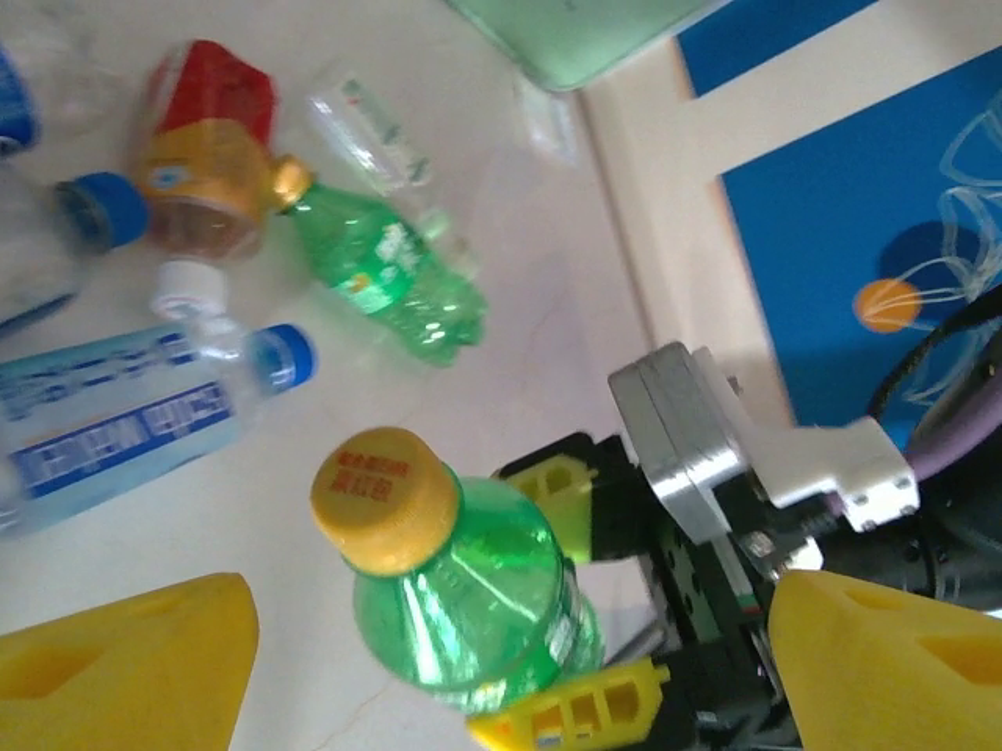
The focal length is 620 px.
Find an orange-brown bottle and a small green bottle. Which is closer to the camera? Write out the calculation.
Orange-brown bottle: at (204, 171), depth ≈ 27.2 cm
Small green bottle: at (392, 282), depth ≈ 35.7 cm
Comparison: 27.2 < 35.7
Closer: orange-brown bottle
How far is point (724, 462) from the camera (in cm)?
14.5
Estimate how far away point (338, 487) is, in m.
0.138
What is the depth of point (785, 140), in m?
0.761
